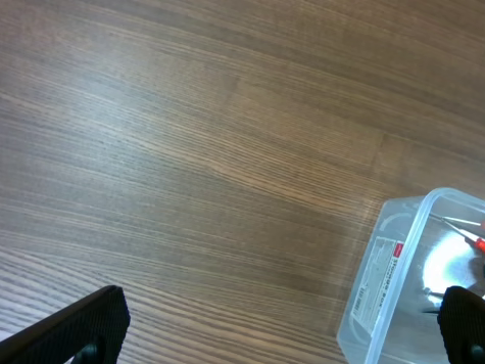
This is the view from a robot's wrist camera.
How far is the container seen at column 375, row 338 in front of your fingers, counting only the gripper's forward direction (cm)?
The container seen at column 375, row 338 is 10.1 centimeters ahead.

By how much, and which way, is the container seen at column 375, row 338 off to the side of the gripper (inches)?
For the container seen at column 375, row 338: 2.7 inches right.

